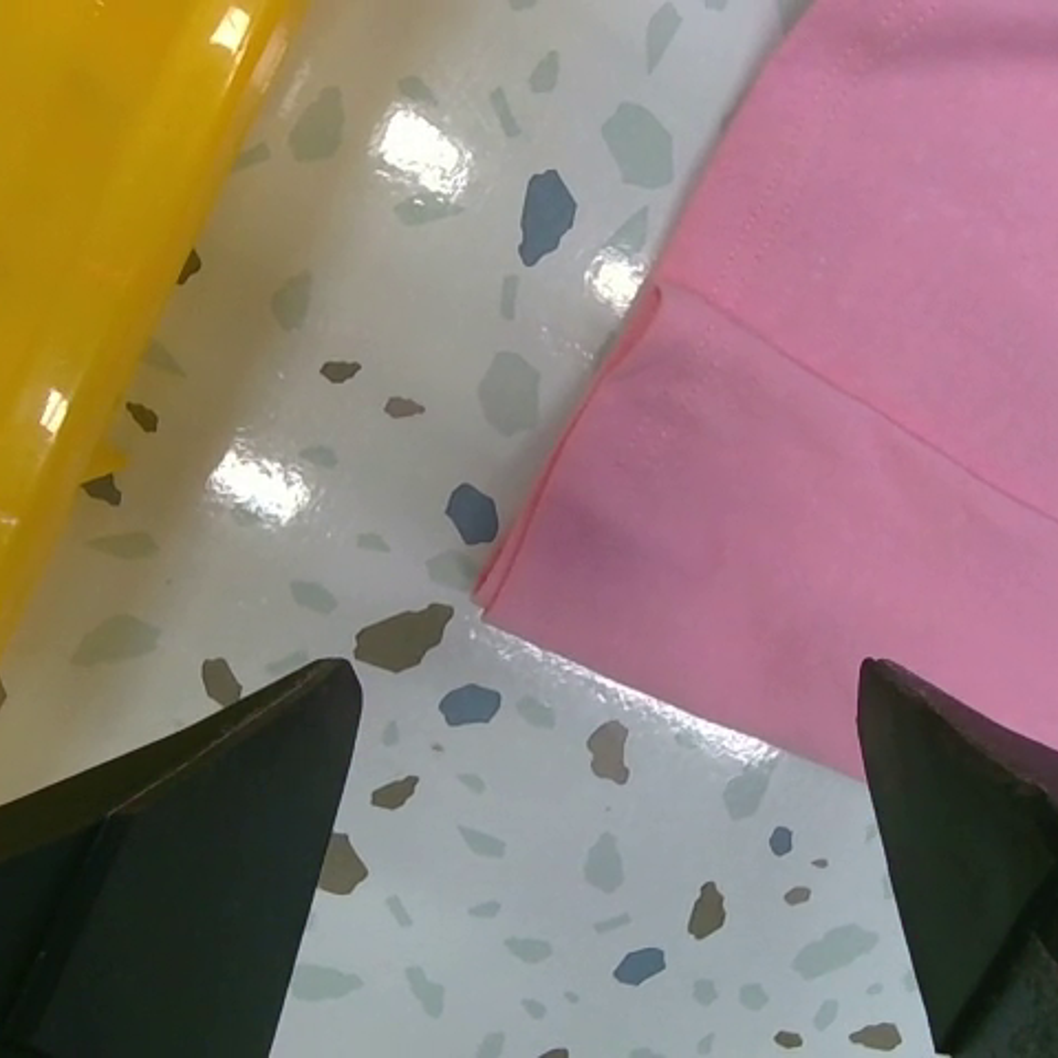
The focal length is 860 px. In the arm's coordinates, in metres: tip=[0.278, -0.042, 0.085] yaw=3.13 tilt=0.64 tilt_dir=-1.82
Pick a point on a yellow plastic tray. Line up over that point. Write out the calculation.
Yellow plastic tray: pixel (91, 120)
Going straight down, the gripper lands at: (564, 565)
Error right in the image: about -0.099 m
Error up in the image: about 0.101 m
Image right, in the arm's axes = (cos(yaw), sin(yaw)) = (cos(3.13), sin(3.13)) = (-1.000, 0.012)
Image up, in the arm's axes = (-sin(yaw), cos(yaw)) = (-0.012, -1.000)
Move = error right * image right + error up * image up = -0.099 * (-1.000, 0.012) + 0.101 * (-0.012, -1.000) = (0.098, -0.102) m
Goal = tip + move = (0.278, -0.042) + (0.098, -0.102) = (0.376, -0.144) m
Distance to move = sqrt(0.098^2 + (-0.102)^2) = 0.141 m
Lined up already (within 0.02 m)? 0.141 >= 0.02, so no
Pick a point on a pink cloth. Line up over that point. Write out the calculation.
Pink cloth: pixel (968, 402)
Going straight down, the gripper lands at: (564, 565)
Error right in the image: about 0.111 m
Error up in the image: about 0.041 m
Image right, in the arm's axes = (cos(yaw), sin(yaw)) = (cos(3.13), sin(3.13)) = (-1.000, 0.012)
Image up, in the arm's axes = (-sin(yaw), cos(yaw)) = (-0.012, -1.000)
Move = error right * image right + error up * image up = 0.111 * (-1.000, 0.012) + 0.041 * (-0.012, -1.000) = (-0.111, -0.040) m
Goal = tip + move = (0.278, -0.042) + (-0.111, -0.040) = (0.167, -0.082) m
Distance to move = sqrt((-0.111)^2 + (-0.040)^2) = 0.118 m
Lined up already (within 0.02 m)? 0.118 >= 0.02, so no
